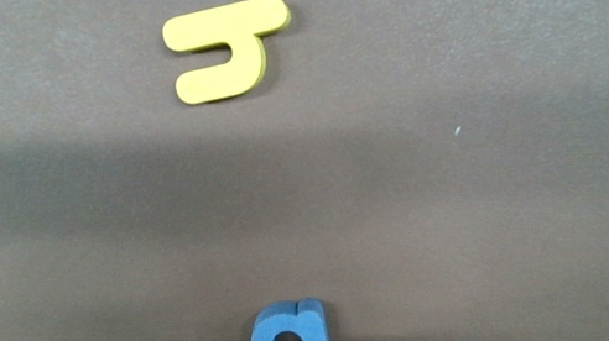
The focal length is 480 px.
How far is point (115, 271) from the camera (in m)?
0.150
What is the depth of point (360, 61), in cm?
13.4
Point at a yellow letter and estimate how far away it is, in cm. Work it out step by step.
Position in the image: (235, 25)
Opposite edges: (222, 7), (242, 93)
Apparent span = √((242 - 222)² + (93 - 7)²) = 88 px
Actual span ≈ 2.3 cm
Depth = focal length × actual span / apparent span = 480 × 2.3 / 88 = 12.5 cm
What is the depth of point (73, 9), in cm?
13.4
